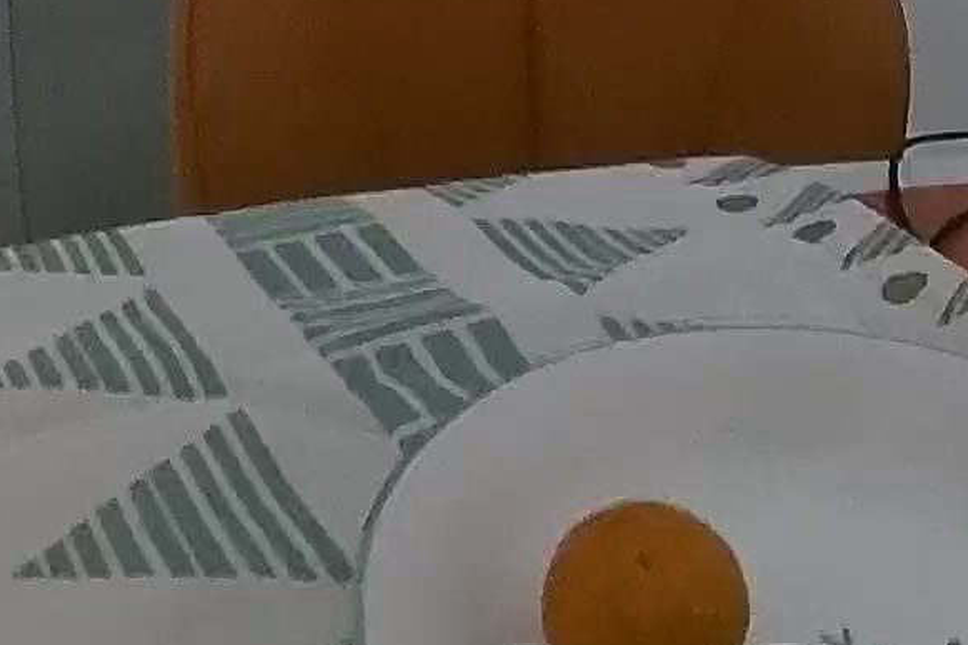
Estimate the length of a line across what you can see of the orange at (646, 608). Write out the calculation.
Physical size ~ 4.0 cm
Opposite edges: (542, 608), (748, 608)
Apparent size = 748 - 542 = 206 px
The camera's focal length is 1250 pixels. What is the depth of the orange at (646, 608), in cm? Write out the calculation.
Distance from the camera = focal length * physical size / apparent size = 1250 * 4.0 / 206 = 24.3 cm
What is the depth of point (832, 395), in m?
0.31
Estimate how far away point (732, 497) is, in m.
0.29
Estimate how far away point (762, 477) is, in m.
0.30
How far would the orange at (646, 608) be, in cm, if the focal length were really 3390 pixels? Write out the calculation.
Distance from the camera = focal length * physical size / apparent size = 3390 * 4.0 / 206 = 65.8 cm
